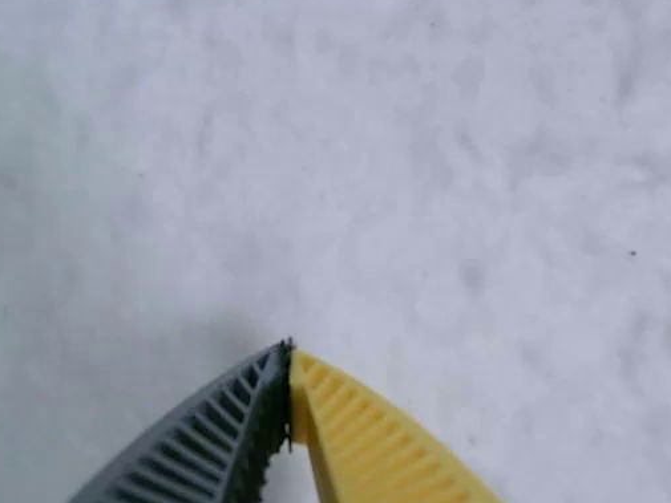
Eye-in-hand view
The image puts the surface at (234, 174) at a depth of 5 inches.
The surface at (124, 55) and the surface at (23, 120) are 1 inch apart.
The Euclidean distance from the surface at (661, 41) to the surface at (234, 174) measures 4 inches.
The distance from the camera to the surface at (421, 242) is 5 inches.
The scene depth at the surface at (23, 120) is 6 inches.
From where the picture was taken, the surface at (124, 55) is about 6 inches away.
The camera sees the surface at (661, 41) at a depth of 5 inches.
